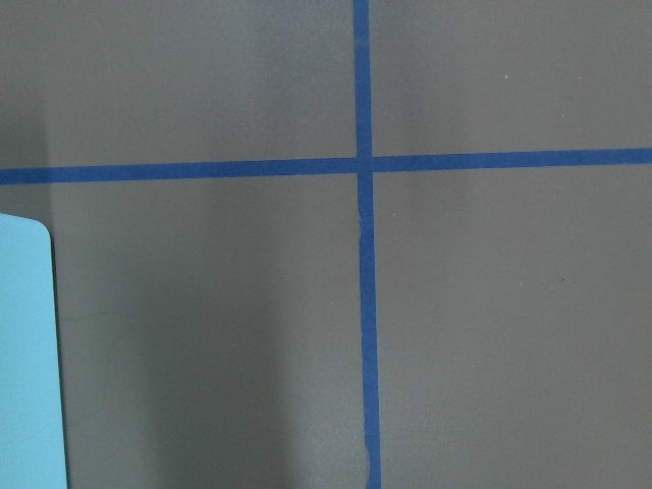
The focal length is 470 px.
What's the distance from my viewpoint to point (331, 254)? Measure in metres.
0.305 m
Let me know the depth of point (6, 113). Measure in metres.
0.301 m
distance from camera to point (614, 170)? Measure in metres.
0.303 m
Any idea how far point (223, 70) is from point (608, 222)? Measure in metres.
0.267 m
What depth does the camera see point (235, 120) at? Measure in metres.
0.302 m
